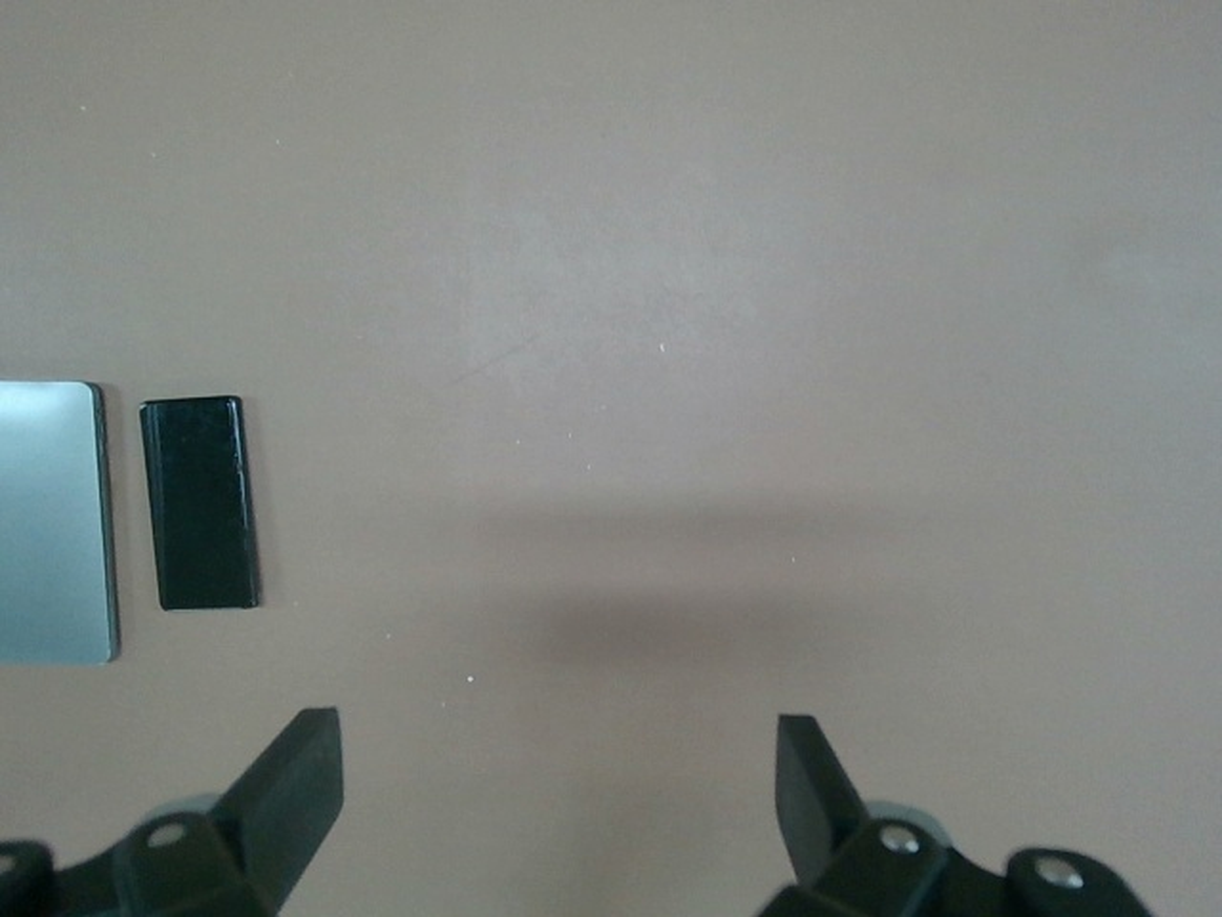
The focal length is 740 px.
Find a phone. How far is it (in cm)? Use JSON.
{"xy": [197, 469], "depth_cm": 53.8}
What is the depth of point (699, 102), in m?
0.509
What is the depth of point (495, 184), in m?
0.518
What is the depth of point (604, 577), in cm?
54.4
